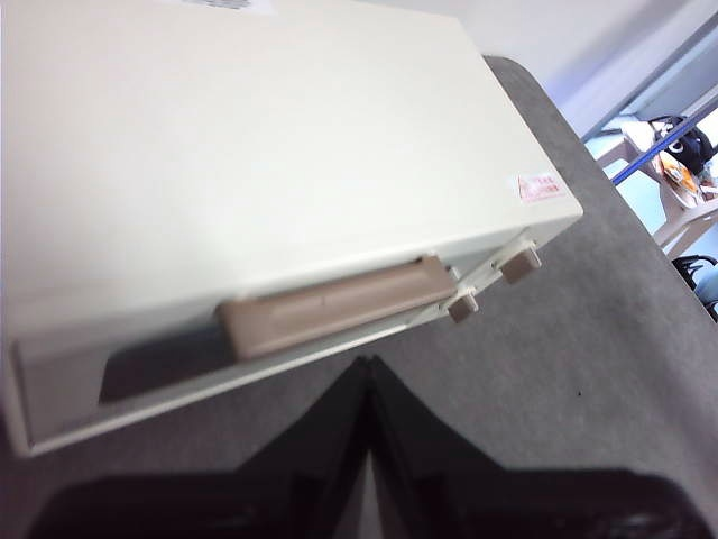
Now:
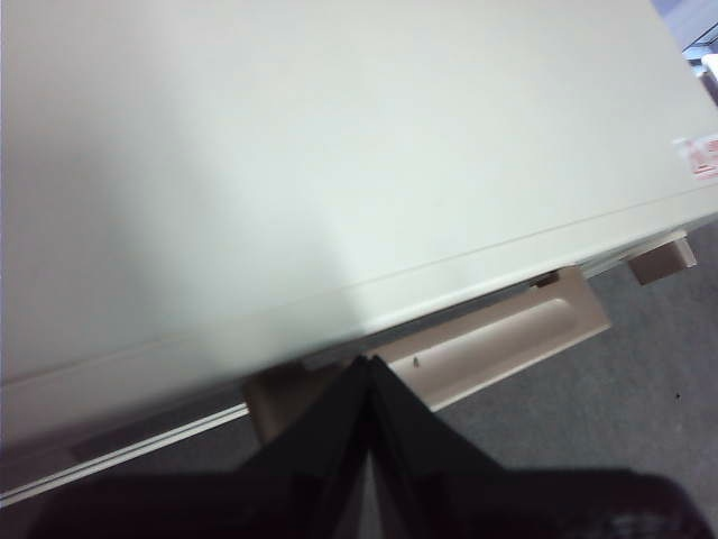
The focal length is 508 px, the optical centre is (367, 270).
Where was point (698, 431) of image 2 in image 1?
[599, 423]
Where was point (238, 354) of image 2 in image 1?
[210, 282]
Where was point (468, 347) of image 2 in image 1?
[356, 297]
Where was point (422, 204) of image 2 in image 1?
[324, 209]
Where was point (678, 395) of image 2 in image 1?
[579, 393]
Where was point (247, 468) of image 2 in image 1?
on the gripper
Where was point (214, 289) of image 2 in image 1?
[196, 247]
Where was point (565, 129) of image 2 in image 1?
[426, 168]
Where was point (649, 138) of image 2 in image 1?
[488, 175]
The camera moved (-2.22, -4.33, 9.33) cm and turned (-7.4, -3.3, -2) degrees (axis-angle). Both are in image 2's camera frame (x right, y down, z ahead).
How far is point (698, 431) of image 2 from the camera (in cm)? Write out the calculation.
In image 1: (599, 423)
Lens distortion: small
With the camera's turn undone = (599, 423) rotated by (7.4, 3.3, 2) degrees = (623, 365)
Shift in x = 623 - 698 = -75 px
Pixels from centre = 623 - 367 = 256 px
Depth = (focal length * move right - pixels from centre * move ahead) / shift = (508 * (-2.22) - 256 * 9.33) / (-75) = (-1127.76 - 2388.48) / (-75) = -3516.24 / (-75) = 46.9 cm
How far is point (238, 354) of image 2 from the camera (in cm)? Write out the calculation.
In image 1: (210, 282)
Lens distortion: small
With the camera's turn undone = (210, 282) rotated by (7.4, 3.3, 2) degrees = (242, 212)
Shift in y = 212 - 354 = -142 px
Pixels from centre = 212 - 270 = -58 px
Depth = (focal length * move down - pixels from centre * move ahead) / shift = (508 * (-4.33) - (-58) * 9.33) / (-142) = (-2199.64 - (-541.14)) / (-142) = -1658.5 / (-142) = 11.7 cm
